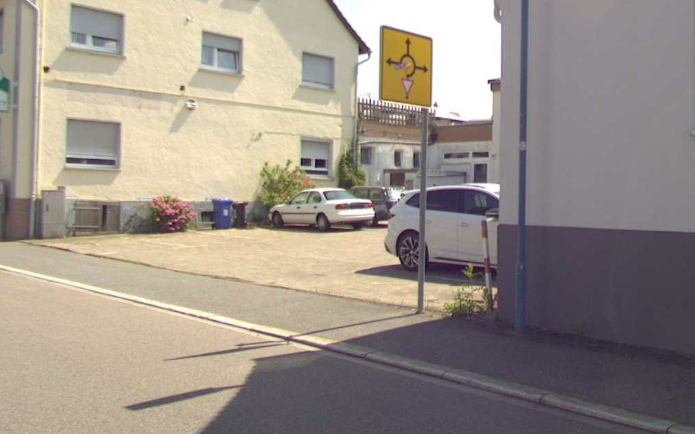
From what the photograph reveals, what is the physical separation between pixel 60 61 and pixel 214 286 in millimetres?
14196

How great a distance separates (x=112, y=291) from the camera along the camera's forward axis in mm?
11531

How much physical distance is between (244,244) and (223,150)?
7.35m

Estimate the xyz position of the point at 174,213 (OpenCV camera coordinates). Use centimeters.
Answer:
(-567, -14, 2420)

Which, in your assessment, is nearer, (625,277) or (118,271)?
(625,277)

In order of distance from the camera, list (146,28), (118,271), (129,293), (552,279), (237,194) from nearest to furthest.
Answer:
(552,279) < (129,293) < (118,271) < (146,28) < (237,194)

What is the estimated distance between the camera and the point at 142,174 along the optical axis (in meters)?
24.5

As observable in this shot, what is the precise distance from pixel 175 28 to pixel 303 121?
19.9 feet

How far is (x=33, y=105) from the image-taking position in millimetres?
22311

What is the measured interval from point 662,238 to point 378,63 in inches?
136

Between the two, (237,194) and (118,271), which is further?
(237,194)

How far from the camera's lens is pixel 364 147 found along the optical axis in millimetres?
31032

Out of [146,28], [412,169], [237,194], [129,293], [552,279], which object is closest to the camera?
[552,279]

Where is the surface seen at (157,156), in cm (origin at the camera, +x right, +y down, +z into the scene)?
(-641, -204, 2476)

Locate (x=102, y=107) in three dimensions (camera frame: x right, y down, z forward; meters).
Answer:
(-7.82, -3.48, 23.57)

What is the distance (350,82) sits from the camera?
97.9 feet

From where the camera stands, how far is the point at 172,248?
19.2m

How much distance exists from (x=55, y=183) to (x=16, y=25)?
15.8 ft

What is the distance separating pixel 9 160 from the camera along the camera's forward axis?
22.6m

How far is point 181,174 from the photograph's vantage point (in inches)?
997

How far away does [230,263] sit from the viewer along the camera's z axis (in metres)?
15.3

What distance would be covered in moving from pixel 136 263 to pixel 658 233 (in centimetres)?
1200

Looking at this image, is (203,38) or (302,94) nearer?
(203,38)
